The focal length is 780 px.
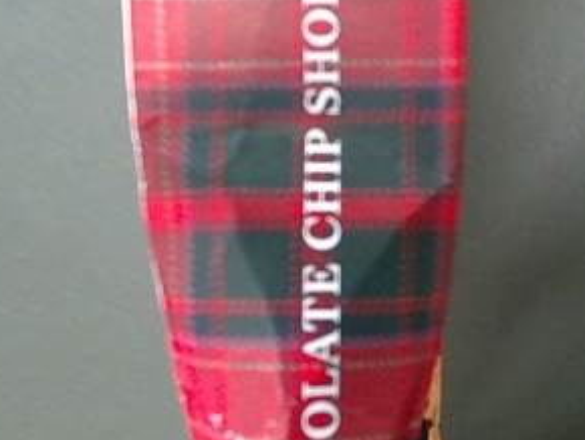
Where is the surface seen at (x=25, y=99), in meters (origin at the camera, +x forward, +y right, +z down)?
(0.215, -0.069, -0.032)

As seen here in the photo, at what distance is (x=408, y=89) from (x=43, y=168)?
163 millimetres

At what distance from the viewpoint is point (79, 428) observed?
8.70 inches

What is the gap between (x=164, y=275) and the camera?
0.260ft

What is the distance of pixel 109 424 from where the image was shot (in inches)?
8.60

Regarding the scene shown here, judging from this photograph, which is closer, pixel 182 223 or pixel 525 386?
pixel 182 223

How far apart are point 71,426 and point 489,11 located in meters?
0.155

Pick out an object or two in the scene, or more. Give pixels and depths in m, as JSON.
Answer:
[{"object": "cookie box", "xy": [311, 168], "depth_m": 0.073}]

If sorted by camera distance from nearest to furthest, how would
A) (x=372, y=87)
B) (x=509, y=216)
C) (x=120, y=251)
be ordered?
1. (x=372, y=87)
2. (x=509, y=216)
3. (x=120, y=251)

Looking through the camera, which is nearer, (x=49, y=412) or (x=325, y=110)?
(x=325, y=110)

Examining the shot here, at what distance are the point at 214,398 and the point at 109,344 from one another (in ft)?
0.469

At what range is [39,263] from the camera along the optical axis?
21.9cm

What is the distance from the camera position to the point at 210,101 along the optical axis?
7.4cm

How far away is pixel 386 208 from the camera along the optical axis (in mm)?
74

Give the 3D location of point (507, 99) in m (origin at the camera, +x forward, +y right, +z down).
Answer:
(0.182, 0.051, -0.029)

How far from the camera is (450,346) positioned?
193 millimetres

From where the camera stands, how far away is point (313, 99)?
7.2 cm
